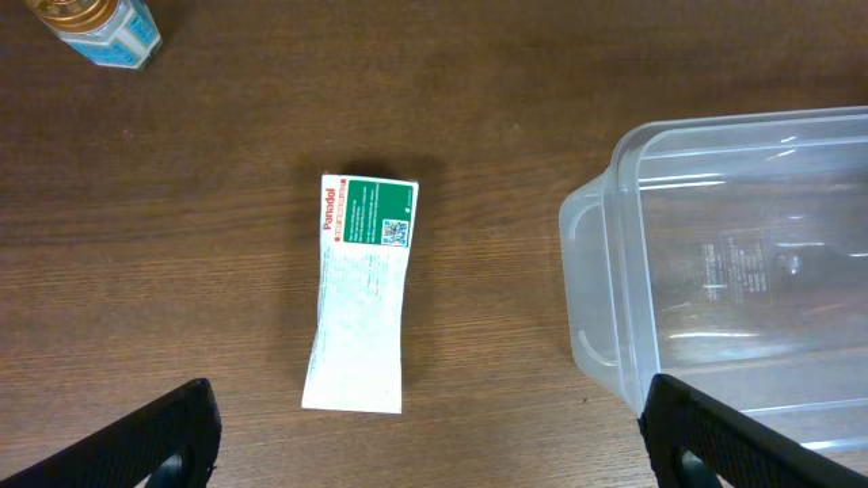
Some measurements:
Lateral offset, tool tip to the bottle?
left 6.5in
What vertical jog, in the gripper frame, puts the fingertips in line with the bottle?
up 2.9in
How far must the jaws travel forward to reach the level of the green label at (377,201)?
5.8in
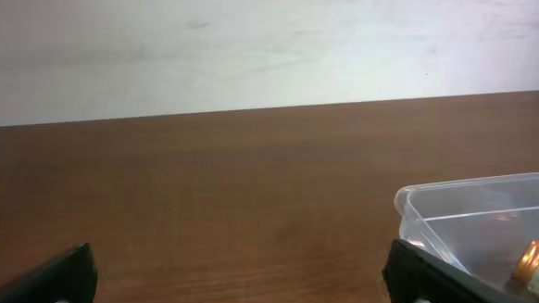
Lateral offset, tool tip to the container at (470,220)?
right 7.8in
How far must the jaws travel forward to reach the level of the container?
5.3in
